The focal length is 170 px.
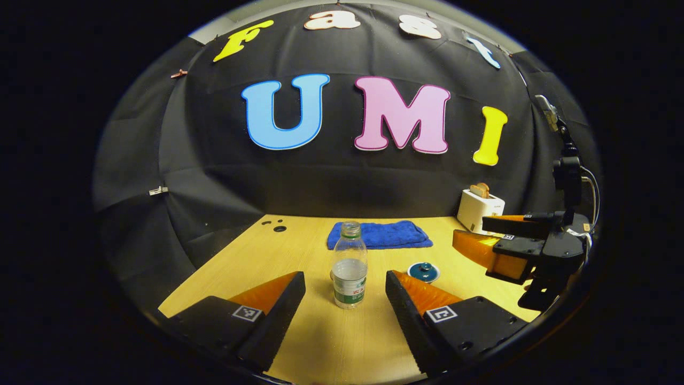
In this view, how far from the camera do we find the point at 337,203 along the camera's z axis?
0.68 meters

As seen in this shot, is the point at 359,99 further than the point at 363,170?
No

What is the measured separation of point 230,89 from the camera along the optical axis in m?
0.46

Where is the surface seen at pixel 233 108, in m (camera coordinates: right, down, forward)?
(-0.440, -0.403, 0.501)

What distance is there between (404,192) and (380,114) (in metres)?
0.35

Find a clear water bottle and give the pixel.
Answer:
(349, 267)

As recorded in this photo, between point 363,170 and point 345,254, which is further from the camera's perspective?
point 363,170

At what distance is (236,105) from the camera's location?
1.628ft

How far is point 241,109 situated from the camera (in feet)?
1.66

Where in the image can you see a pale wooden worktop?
[320,342]

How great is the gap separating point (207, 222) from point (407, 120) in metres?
0.98

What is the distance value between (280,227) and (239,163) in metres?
0.34

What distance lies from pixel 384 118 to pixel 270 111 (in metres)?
0.41

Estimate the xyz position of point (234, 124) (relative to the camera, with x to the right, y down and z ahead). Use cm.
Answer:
(-43.3, -32.4, 53.2)

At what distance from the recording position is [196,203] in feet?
1.87

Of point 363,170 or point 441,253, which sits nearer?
point 441,253

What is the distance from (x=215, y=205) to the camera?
2.091 ft

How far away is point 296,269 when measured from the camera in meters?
0.41

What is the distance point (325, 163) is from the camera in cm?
60.6
